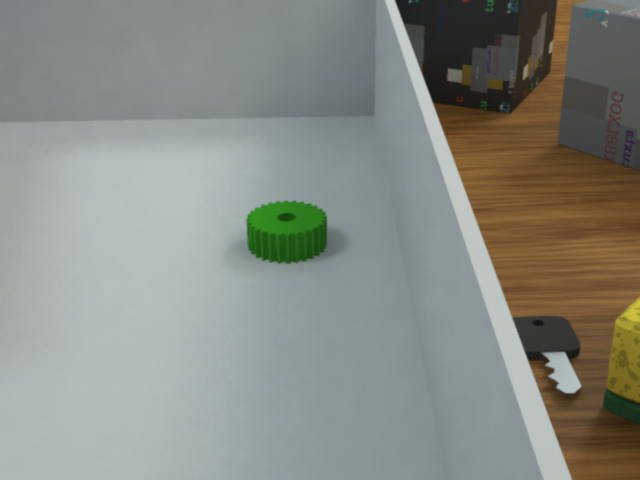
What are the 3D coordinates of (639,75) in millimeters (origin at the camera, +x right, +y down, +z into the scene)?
(140, -72, 416)

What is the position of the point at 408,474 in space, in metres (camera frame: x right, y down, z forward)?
(0.023, 0.061, 0.248)

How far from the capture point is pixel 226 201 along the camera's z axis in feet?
1.315

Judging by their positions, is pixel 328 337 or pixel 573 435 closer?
pixel 573 435

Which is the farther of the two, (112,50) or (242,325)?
(112,50)

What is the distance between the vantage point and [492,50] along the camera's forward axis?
492 mm

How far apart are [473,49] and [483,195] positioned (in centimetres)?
11.8

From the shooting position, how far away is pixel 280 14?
1.538ft

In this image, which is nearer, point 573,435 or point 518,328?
point 573,435

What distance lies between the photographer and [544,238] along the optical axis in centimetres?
37.3

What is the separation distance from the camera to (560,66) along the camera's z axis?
57.7cm

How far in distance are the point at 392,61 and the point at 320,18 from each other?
0.331 ft

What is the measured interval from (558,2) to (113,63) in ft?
1.272

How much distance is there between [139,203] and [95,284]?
0.069 metres

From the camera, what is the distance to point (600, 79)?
0.432 meters

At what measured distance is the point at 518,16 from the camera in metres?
0.478

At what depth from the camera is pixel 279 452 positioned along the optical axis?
256 millimetres

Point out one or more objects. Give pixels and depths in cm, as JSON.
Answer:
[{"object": "gear", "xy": [287, 232], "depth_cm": 34.8}]
